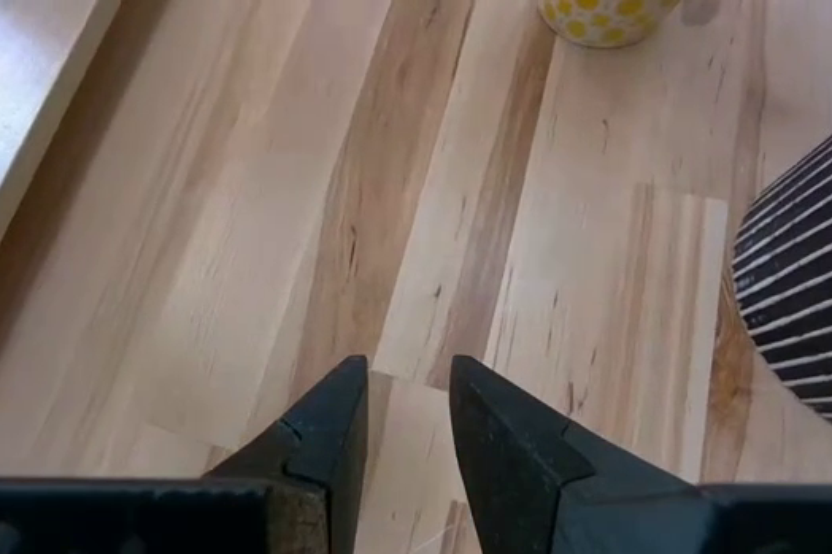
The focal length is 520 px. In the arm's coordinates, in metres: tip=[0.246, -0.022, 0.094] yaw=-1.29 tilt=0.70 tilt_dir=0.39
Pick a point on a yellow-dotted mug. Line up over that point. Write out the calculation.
Yellow-dotted mug: pixel (596, 23)
Where the gripper would land: (418, 426)
Error right in the image ≈ 0.086 m
Error up in the image ≈ 0.174 m
Image right, in the arm's axes = (cos(yaw), sin(yaw)) = (cos(-1.29), sin(-1.29)) = (0.277, -0.961)
Image up, in the arm's axes = (-sin(yaw), cos(yaw)) = (0.961, 0.277)
Move = error right · image right + error up · image up = 0.086 · (0.277, -0.961) + 0.174 · (0.961, 0.277) = (0.191, -0.034) m
New position = tip + move = (0.246, -0.022) + (0.191, -0.034) = (0.437, -0.056) m
Length of the move = √(0.191² + (-0.034)²) = 0.194 m
Lined up before moving (within 0.02 m)? 0.194 ≥ 0.02, so no
